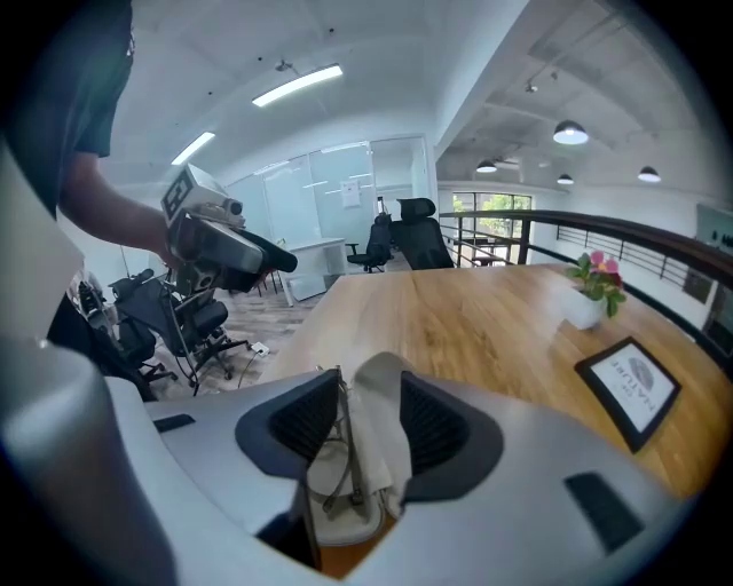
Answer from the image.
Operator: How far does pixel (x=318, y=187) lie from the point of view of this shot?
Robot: 2.789 meters.
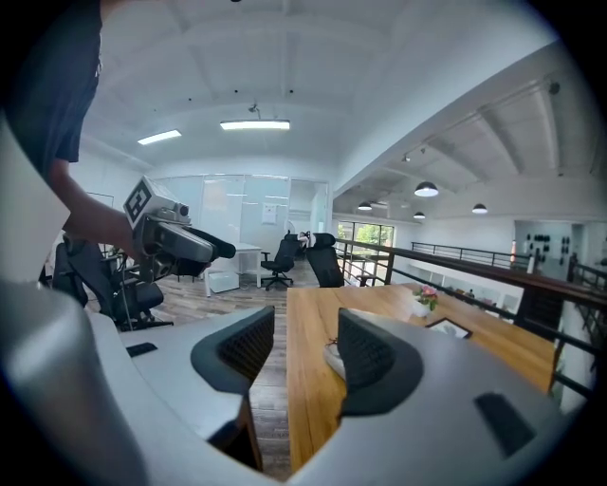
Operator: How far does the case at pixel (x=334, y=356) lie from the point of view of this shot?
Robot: 0.304 meters.
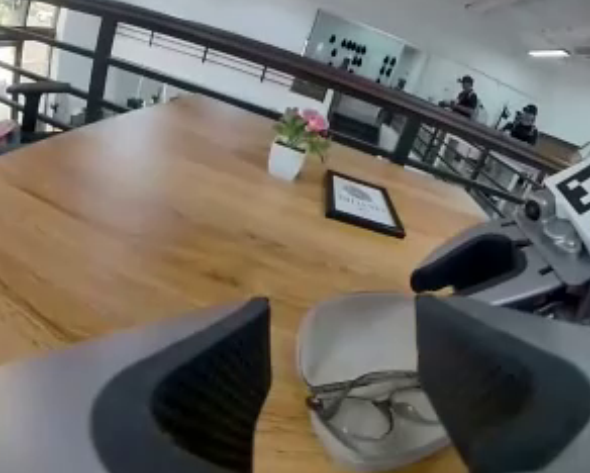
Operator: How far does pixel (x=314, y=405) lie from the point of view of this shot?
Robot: 0.226 meters.
